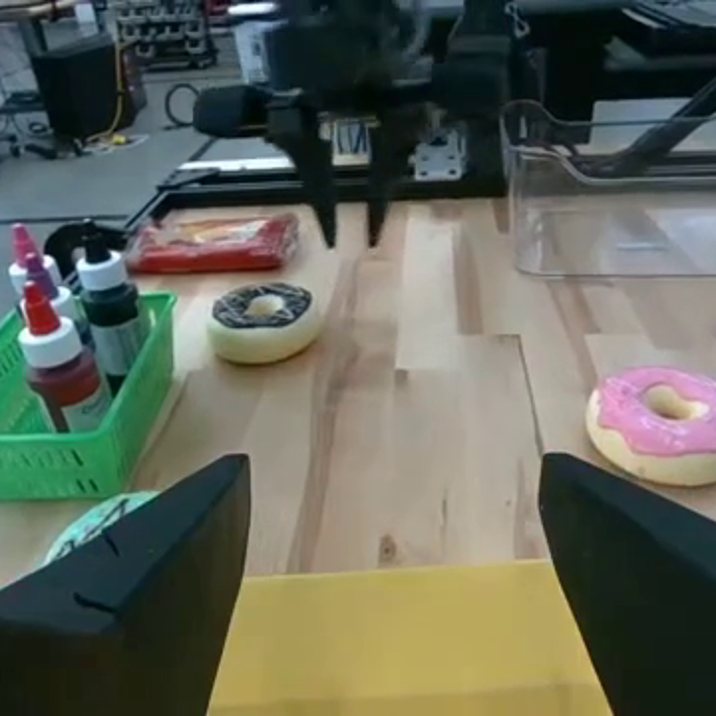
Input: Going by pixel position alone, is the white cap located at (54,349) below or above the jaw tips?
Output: Above.
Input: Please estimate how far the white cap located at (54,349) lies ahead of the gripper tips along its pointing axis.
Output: 20.2cm.
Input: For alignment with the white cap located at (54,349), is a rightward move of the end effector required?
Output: Nope.
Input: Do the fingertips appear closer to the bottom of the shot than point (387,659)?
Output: Nope.
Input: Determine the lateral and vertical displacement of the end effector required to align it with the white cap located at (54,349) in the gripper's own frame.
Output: Left 15.2cm and down 4.5cm.
